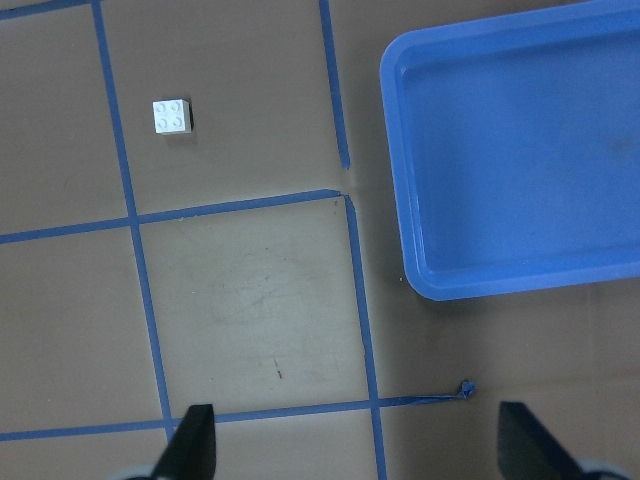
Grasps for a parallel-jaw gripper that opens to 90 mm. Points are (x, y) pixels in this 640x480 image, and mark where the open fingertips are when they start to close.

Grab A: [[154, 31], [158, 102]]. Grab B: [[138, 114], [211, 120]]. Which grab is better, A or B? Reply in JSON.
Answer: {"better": "B", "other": "finger_hits_object"}

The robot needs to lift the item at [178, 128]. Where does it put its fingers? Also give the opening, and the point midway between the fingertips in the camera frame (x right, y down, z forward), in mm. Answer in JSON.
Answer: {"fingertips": [[149, 120], [199, 115]], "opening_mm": 55, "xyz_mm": [-158, -132, 495]}

